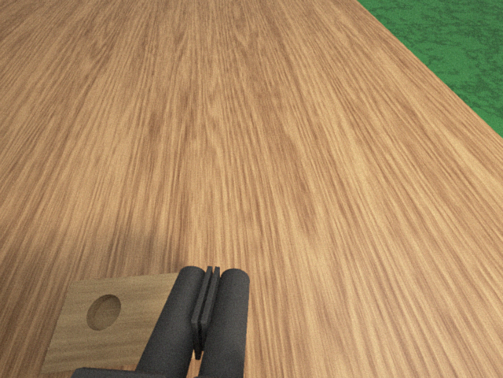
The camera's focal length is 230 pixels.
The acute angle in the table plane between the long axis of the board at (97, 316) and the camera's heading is 84°.
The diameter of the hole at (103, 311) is 0.018 m.
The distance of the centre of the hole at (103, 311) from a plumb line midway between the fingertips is 0.063 m.
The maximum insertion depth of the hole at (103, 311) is 0.008 m.
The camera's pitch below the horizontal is 55°.
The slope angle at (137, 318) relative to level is 0°.
